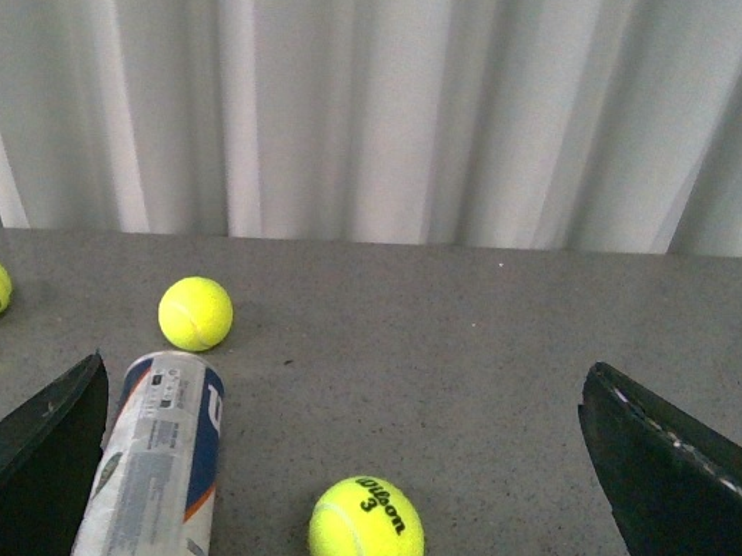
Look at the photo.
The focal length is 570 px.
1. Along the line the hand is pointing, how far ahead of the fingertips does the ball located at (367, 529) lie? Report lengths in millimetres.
114
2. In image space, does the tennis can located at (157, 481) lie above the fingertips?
no
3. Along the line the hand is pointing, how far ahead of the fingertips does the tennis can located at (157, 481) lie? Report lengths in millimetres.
128
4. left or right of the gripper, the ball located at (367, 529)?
right
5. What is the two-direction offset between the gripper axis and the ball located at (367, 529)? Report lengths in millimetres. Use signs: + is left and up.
-35, -218
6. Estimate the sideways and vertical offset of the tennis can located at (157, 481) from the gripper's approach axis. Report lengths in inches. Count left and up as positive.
3.2, -7.7
